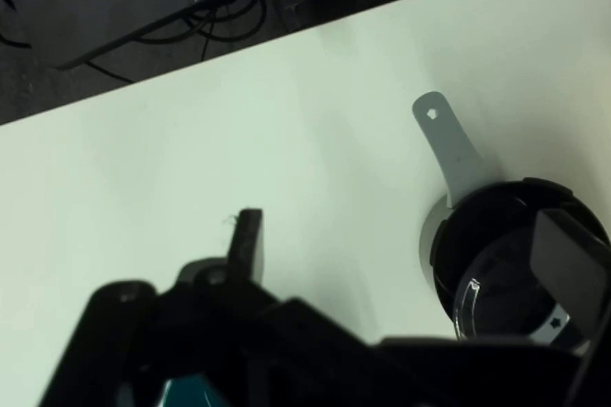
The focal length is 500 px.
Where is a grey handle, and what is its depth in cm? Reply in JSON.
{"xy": [469, 175], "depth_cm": 34.0}
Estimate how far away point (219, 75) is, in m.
0.43
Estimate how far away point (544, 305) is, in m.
0.32
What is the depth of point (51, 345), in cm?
43.9
